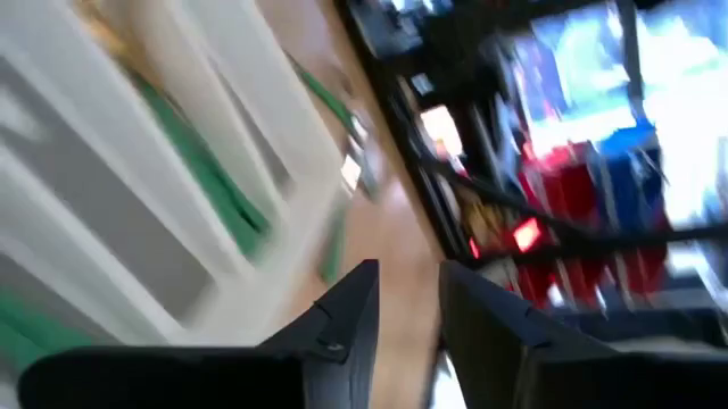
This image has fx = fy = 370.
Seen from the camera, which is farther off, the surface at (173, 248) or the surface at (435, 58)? the surface at (435, 58)
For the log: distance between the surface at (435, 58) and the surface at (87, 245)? approx. 441 millimeters
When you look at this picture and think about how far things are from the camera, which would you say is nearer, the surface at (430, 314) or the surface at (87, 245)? the surface at (87, 245)
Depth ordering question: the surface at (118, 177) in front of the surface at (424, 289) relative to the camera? yes
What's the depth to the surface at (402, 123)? approx. 535 millimeters
